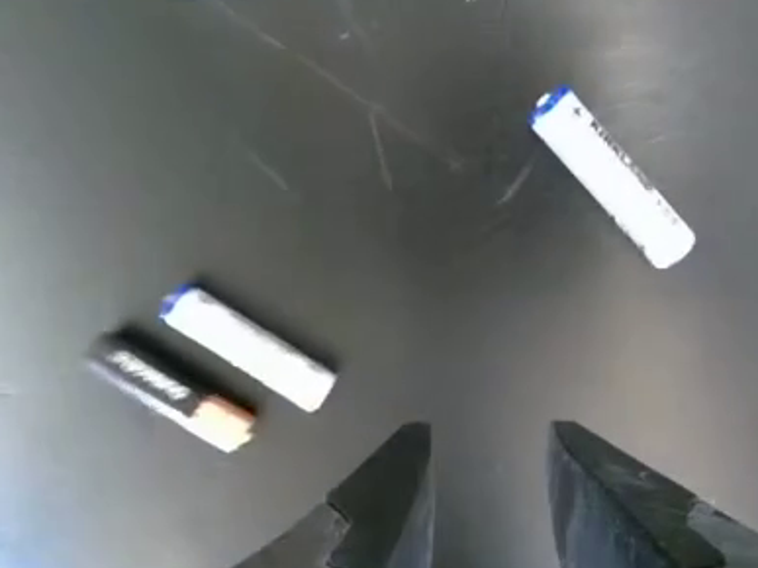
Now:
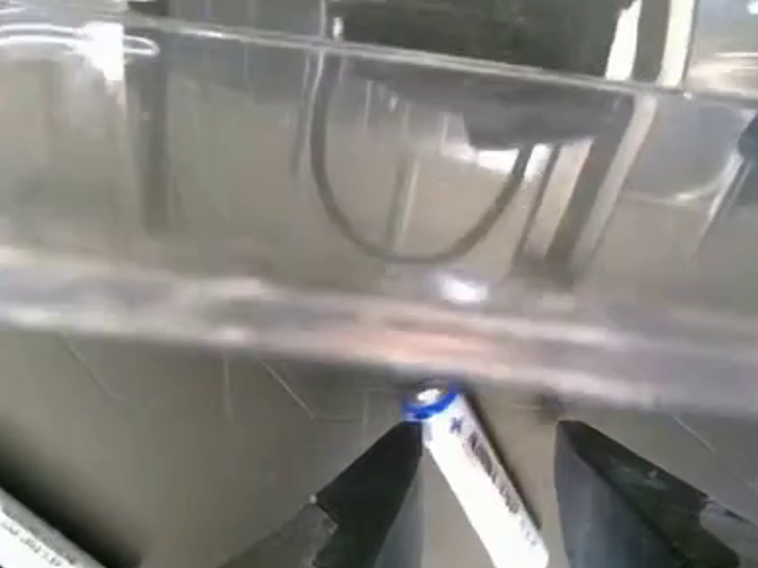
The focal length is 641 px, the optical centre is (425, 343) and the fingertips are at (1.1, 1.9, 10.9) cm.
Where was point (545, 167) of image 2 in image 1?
out of view
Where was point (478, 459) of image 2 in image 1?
[604, 140]
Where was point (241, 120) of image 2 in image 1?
out of view
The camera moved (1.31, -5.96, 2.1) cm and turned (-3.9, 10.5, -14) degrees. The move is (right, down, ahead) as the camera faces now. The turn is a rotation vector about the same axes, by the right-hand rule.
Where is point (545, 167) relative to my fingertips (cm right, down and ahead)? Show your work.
Same point in image 1: out of view, so can't triangulate
Depth ≈ 10.0 cm
Right of the camera = (x − centre x) × depth ÷ focal length = (545 − 425) × 10.0 ÷ 641 = 1.9 cm
Down from the camera = (y − centre y) × depth ÷ focal length = (167 − 343) × 10.0 ÷ 641 = -2.7 cm
From the fingertips = (right, down, depth) − fingertips = (1.9, -2.7, 10.0) − (1.1, 1.9, 10.9) = (0.8, -4.6, -0.9) cm
Between the fingers? no
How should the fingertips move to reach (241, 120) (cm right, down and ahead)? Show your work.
Same point in image 1: out of view, so can't triangulate
Depth ≈ 9.8 cm
Right of the camera = (x − centre x) × depth ÷ focal length = (241 − 425) × 9.8 ÷ 641 = -2.8 cm
Down from the camera = (y − centre y) × depth ÷ focal length = (120 − 343) × 9.8 ÷ 641 = -3.4 cm
From the fingertips = (right, down, depth) − fingertips = (-2.8, -3.4, 9.8) − (1.1, 1.9, 10.9) = (-3.9, -5.3, -1.1) cm
Between the fingers? no
